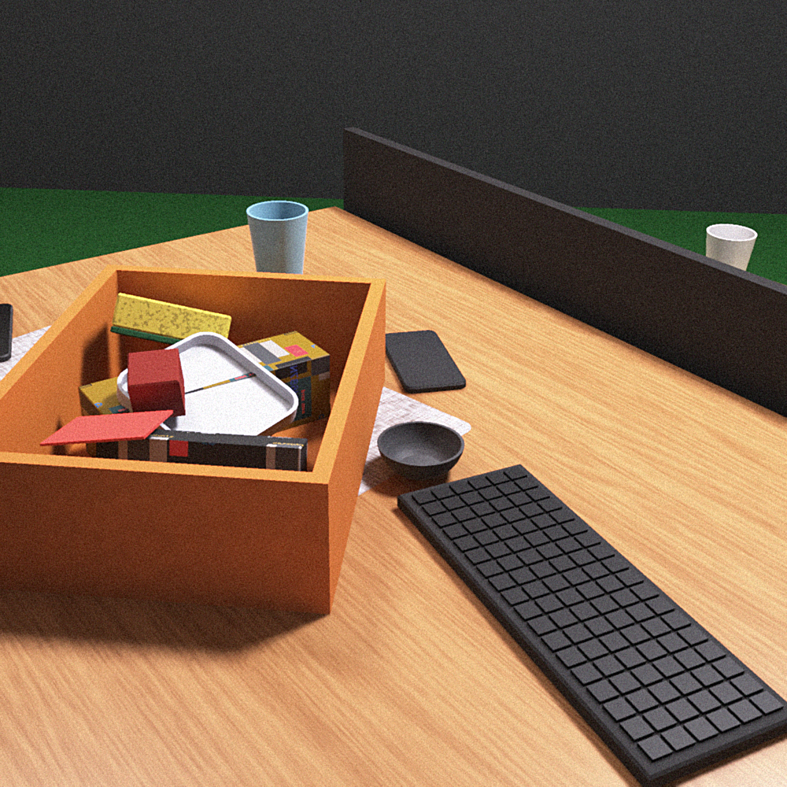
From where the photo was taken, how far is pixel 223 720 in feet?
2.410

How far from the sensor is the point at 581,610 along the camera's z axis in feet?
2.682

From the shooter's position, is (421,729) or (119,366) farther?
(119,366)

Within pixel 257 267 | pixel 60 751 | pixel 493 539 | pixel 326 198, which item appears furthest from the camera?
pixel 326 198

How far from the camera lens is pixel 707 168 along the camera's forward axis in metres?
4.515

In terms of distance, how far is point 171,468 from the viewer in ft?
2.602

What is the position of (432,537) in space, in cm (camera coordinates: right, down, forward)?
(3.3, 12.2, 90.9)

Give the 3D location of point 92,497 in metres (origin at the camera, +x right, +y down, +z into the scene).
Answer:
(-0.225, 0.078, 0.805)

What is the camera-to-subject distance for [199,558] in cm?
82.2

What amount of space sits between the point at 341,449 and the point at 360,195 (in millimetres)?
930

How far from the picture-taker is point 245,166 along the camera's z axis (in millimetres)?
4637

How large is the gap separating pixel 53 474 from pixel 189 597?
0.466ft

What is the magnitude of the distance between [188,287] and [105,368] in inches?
4.79

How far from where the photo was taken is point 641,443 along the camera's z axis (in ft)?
3.523

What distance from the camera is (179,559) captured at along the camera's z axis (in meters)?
0.824

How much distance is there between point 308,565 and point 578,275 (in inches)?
26.55

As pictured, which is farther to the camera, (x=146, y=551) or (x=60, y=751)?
(x=146, y=551)
